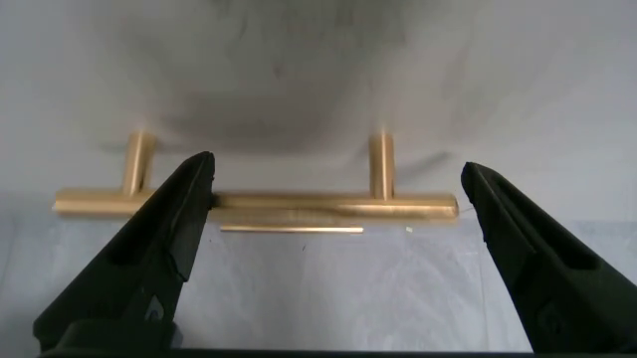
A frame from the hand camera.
camera-to-point (45, 235) distance	21 inches
point (428, 285) observed depth	20 inches
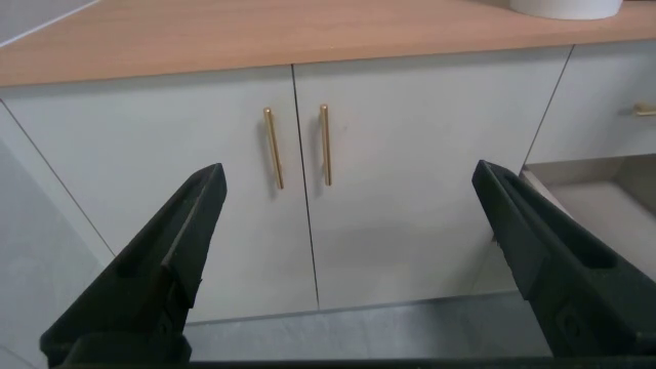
camera-to-point (411, 189) distance	25 inches
point (339, 291) observed depth	33 inches
